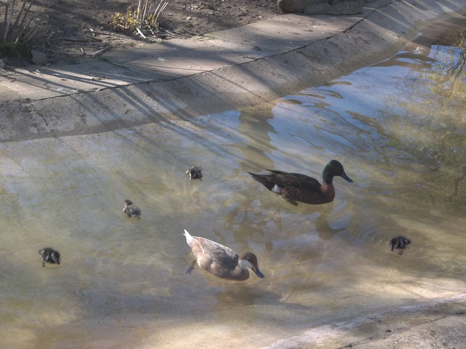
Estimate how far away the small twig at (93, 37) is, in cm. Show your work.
Endpoints: (85, 34), (102, 41)
Real size ≈ 8.5 cm
Apparent size = √((102 - 85)² + (41 - 34)²) = 18 px
Focal length ≈ 1160 px
Distance = focal length × real size / apparent size = 1160 × 8.5 / 18 = 547.8 cm
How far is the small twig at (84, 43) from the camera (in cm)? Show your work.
Endpoints: (61, 42), (108, 43)
Real size ≈ 21.2 cm
Apparent size = √((108 - 61)² + (43 - 42)²) = 47 px
Distance = focal length × real size / apparent size = 1160 × 21.2 / 47 = 523.2 cm
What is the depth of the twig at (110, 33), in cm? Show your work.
Endpoints: (82, 30), (129, 38)
Real size ≈ 22.0 cm
Apparent size = √((129 - 82)² + (38 - 30)²) = 48 px
Distance = focal length × real size / apparent size = 1160 × 22.0 / 48 = 531.7 cm
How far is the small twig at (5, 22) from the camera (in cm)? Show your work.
Endpoints: (5, 3), (3, 40)
Real size ≈ 16.7 cm
Apparent size = √((5 - 3)² + (40 - 3)²) = 37 px
Distance = focal length × real size / apparent size = 1160 × 16.7 / 37 = 523.6 cm
